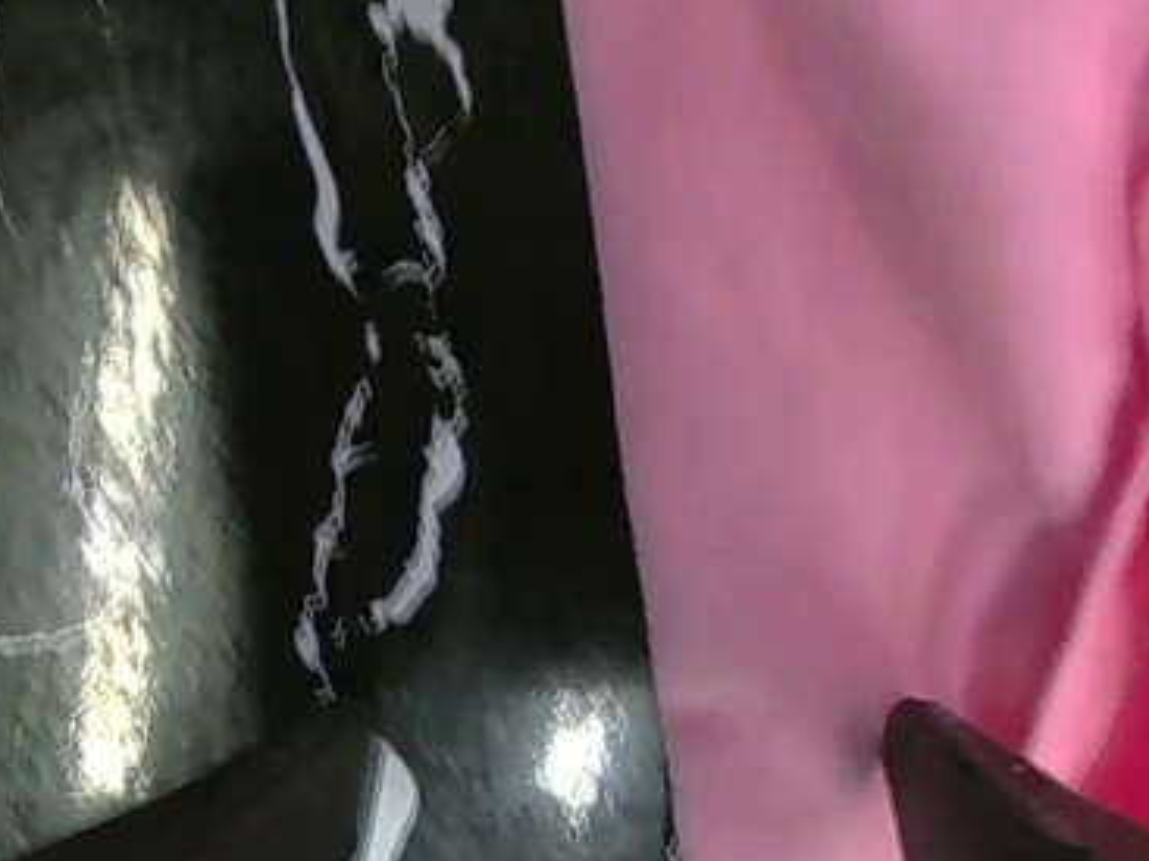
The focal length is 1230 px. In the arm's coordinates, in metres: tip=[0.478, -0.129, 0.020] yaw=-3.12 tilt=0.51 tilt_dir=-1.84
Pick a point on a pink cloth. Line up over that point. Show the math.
Pink cloth: pixel (1116, 205)
Going straight down, the gripper lands at: (612, 706)
Gap right in the picture ≈ 0.054 m
Gap up in the picture ≈ 0.063 m
Picture right, in the arm's axes = (cos(yaw), sin(yaw)) = (cos(-3.12), sin(-3.12)) = (-1.000, -0.022)
Picture up, in the arm's axes = (-sin(yaw), cos(yaw)) = (0.022, -1.000)
Move = gap right × picture right + gap up × picture up = 0.054 × (-1.000, -0.022) + 0.063 × (0.022, -1.000) = (-0.053, -0.064) m
Target = tip + move = (0.478, -0.129) + (-0.053, -0.064) = (0.425, -0.193) m
Length of the move = √((-0.053)² + (-0.064)²) = 0.083 m
Lined up before the move (within 0.02 m)? 0.083 ≥ 0.02, so no
